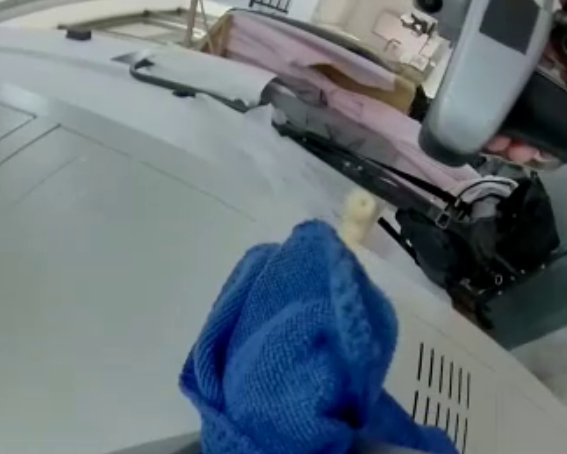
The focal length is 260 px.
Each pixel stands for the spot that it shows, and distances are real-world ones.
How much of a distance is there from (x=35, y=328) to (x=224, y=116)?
0.67 metres

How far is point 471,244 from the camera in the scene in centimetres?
56.5

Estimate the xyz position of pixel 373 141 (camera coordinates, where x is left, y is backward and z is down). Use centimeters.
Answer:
(-27.7, -82.5, -27.0)

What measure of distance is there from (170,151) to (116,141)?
0.140 feet

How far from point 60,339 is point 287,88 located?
87.4cm

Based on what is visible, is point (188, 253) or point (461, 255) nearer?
point (188, 253)

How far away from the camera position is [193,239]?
0.478ft

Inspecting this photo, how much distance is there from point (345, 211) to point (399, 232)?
241 mm

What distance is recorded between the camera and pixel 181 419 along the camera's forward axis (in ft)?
0.28

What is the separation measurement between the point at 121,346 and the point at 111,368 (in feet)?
0.04

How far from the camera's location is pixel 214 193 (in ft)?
0.58

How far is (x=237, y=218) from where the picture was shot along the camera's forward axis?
16.8 centimetres

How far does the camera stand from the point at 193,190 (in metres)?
0.17

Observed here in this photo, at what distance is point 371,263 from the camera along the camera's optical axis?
0.19 m

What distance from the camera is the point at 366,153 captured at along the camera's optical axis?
813 mm

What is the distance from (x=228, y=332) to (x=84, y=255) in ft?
0.30

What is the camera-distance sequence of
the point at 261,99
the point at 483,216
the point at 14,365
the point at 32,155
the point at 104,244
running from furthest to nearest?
the point at 261,99 → the point at 483,216 → the point at 32,155 → the point at 104,244 → the point at 14,365

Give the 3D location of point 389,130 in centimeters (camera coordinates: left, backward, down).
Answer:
(-32.4, -81.4, -30.3)

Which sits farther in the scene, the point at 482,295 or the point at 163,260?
the point at 482,295

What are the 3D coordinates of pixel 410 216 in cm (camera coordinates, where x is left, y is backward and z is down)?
(-31.8, -65.6, -3.5)

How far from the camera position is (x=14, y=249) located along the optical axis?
0.10 metres

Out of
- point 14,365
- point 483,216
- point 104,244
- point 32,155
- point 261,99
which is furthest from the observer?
point 261,99

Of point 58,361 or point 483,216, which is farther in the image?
point 483,216
